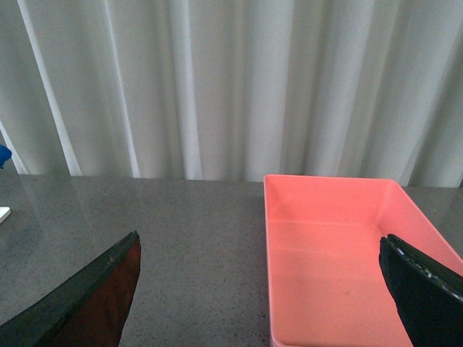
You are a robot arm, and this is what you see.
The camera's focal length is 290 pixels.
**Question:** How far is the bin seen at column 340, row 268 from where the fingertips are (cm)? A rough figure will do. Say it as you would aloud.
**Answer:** forty-two centimetres

